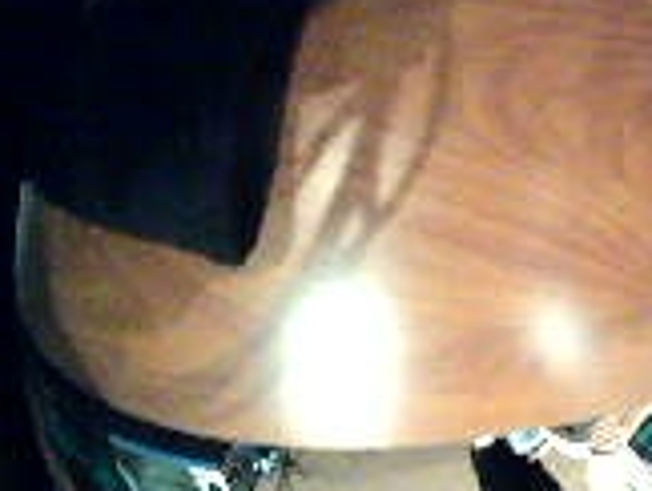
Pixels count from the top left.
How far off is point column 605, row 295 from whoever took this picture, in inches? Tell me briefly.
The z-distance from the camera to point column 605, row 295 is 4.2 inches.
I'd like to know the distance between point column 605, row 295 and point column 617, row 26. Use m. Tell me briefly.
Measured point to point, point column 605, row 295 and point column 617, row 26 are 0.134 metres apart.
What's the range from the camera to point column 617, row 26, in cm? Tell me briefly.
Point column 617, row 26 sits 6.6 centimetres from the camera.
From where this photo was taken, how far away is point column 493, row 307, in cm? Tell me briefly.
The depth of point column 493, row 307 is 11.4 centimetres.
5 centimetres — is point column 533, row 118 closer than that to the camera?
nope
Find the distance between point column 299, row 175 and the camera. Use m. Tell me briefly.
Point column 299, row 175 is at a depth of 0.103 metres.
